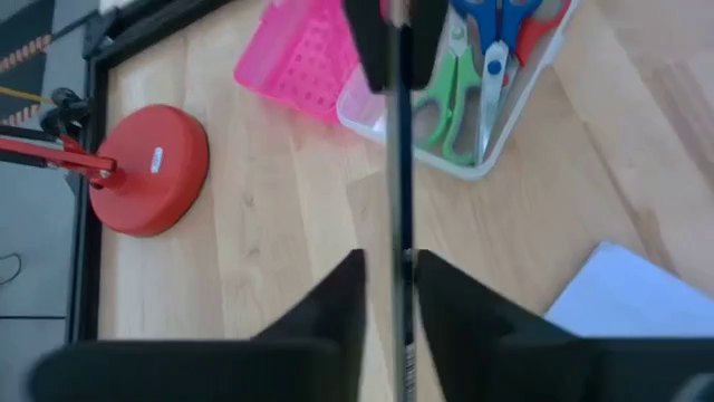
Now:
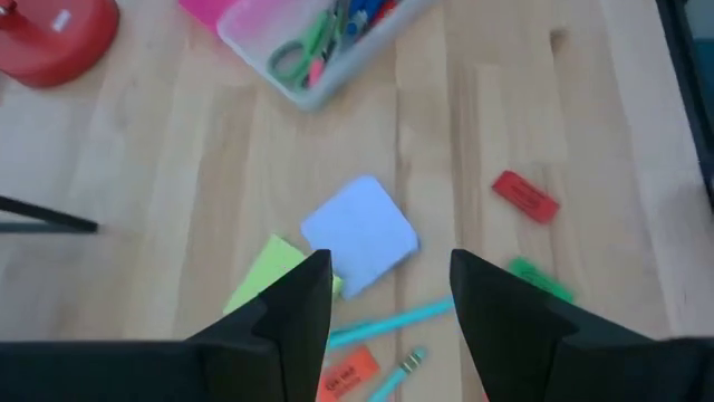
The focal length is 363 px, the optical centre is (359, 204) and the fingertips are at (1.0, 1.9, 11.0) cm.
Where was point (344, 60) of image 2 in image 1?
[508, 110]
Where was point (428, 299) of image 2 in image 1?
out of view
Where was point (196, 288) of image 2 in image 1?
out of view
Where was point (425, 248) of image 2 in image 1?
out of view
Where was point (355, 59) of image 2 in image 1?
[523, 106]
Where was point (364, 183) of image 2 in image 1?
[605, 254]
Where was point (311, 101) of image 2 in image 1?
[486, 170]
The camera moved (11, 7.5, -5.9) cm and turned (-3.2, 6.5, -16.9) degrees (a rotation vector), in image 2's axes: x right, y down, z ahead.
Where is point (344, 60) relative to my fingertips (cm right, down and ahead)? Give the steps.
In image 1: (508, 110)
Lens distortion: small
Corrected for the turn = (508, 110) rotated by (3.2, -6.5, 16.9) degrees = (487, 133)
Parallax in x = 487 - 344 = 143 px
Pixels from centre = 487 - 359 = 128 px
Depth = (focal length * move right - pixels from centre * move ahead) / parallax = (363 * 11 - 128 * (-5.9)) / 143 = (3993 - (-755.2)) / 143 = 4748.2 / 143 = 33.2 cm
Right of the camera = (x - centre x) * depth / focal length = (344 - 359) * 33.2 / 363 = -1.4 cm
Down from the camera = (y - centre y) * depth / focal length = (60 - 204) * 33.2 / 363 = -13.2 cm
Offset = (right, down, depth) - fingertips = (-1.4, -13.2, 33.2) - (1.0, 1.9, 11.0) = (-2.4, -15.1, 22.2) cm
Would closing now pinch that exact spot? no
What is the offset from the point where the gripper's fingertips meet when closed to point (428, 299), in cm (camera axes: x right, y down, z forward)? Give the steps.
In image 1: out of view, so can't triangulate
Estimated depth ≈ 27.3 cm
Right of the camera = (x - centre x) * depth / focal length = (428 - 359) * 27.3 / 363 = 5.2 cm
Down from the camera = (y - centre y) * depth / focal length = (299 - 204) * 27.3 / 363 = 7.1 cm
Offset = (right, down, depth) - fingertips = (5.2, 7.1, 27.3) - (1.0, 1.9, 11.0) = (4.2, 5.2, 16.3) cm
Would closing now pinch that exact spot? no
